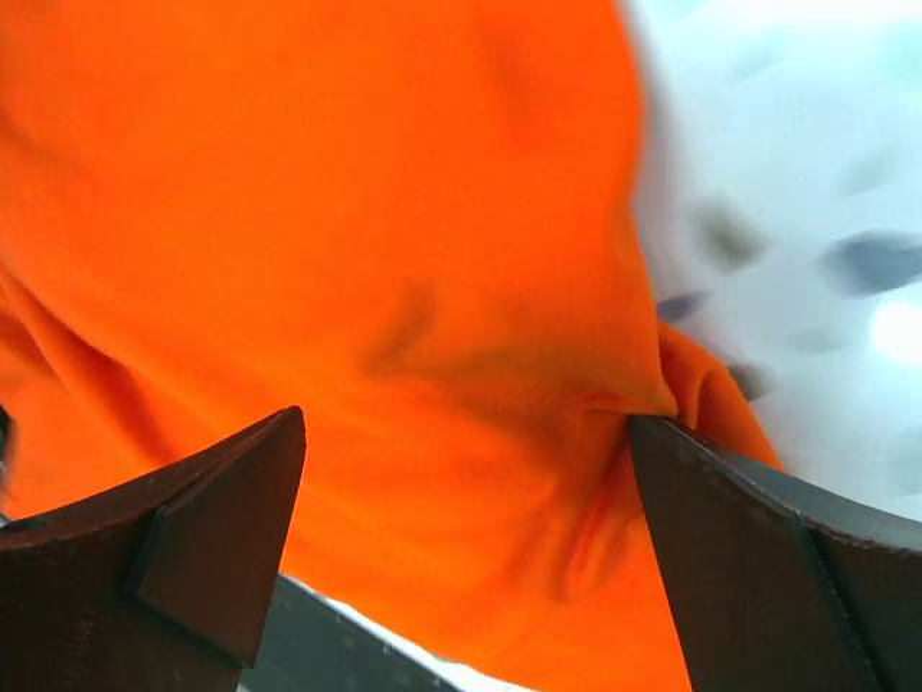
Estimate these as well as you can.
side offset the orange shirt @ (343, 209) (centimeters; positive means right) = -3
depth of the orange shirt @ (343, 209) (centimeters) = 16
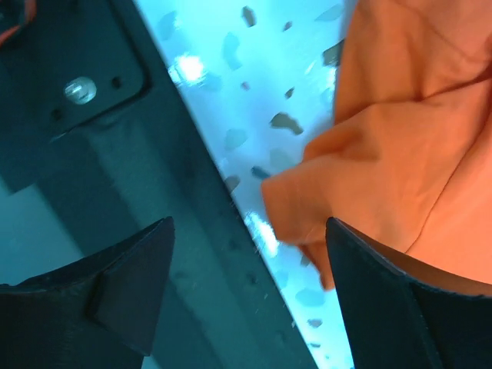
side offset the cloth @ (400, 168) (centimeters; use signs: + is right) = 8
depth of the cloth @ (400, 168) (centimeters) = 16
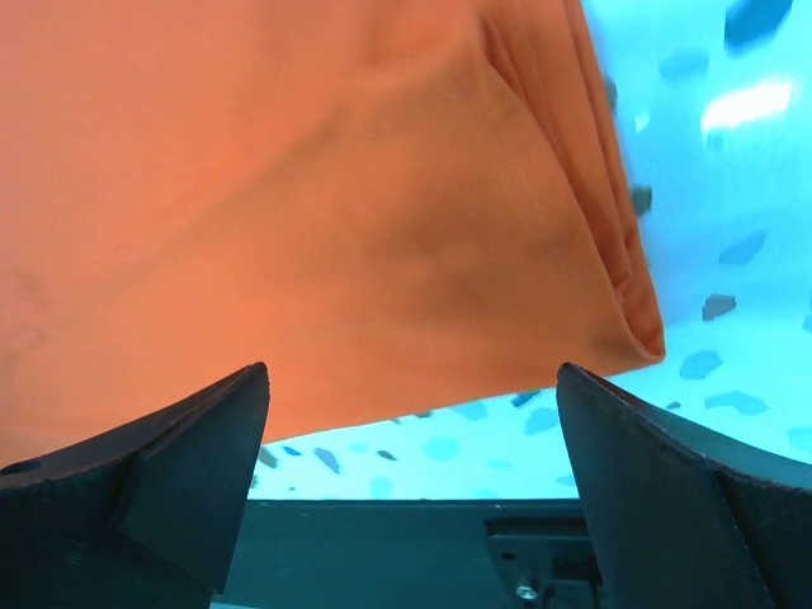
depth of the cloth @ (364, 197) (centimeters) = 17
